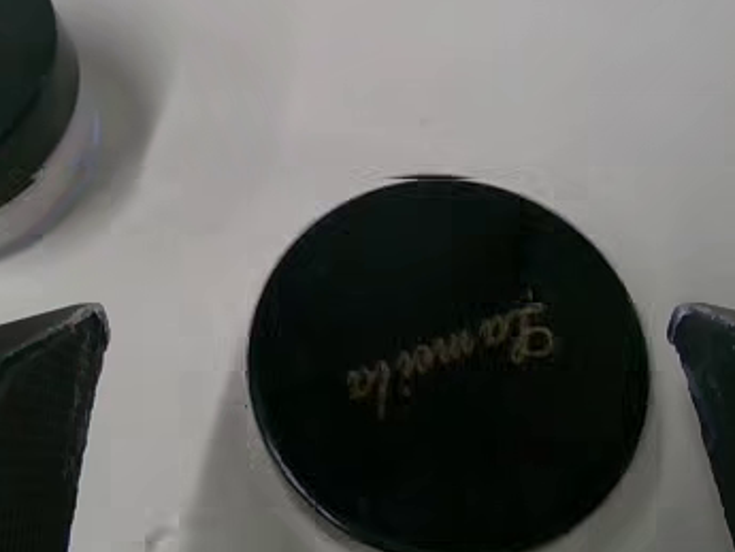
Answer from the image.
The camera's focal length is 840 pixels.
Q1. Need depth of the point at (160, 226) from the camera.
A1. 14.1 centimeters

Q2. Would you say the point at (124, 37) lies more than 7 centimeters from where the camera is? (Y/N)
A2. Y

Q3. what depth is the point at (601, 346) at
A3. 10.8 centimeters

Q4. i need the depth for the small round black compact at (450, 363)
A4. 10.6 centimeters

